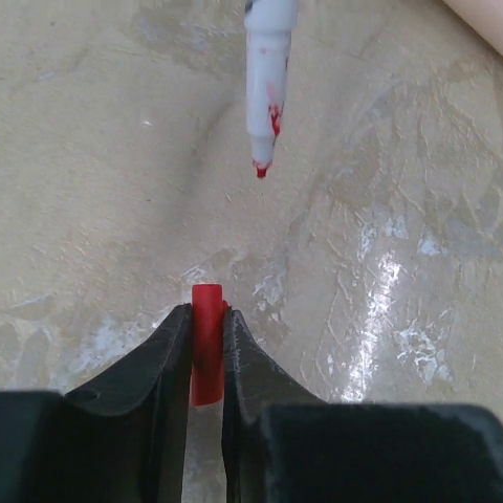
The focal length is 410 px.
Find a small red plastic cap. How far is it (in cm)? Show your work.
Position in the image: (205, 362)
Opposite edges: (209, 404), (210, 284)
Size in the image = sqrt((210 - 209)^2 + (404 - 284)^2) = 120 px
Actual size ≈ 4.1 cm
Depth = focal length * actual size / size in the image = 410 * 4.1 / 120 = 14.0 cm
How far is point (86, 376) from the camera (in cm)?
16.7
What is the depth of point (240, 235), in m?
0.179
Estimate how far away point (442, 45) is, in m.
0.199
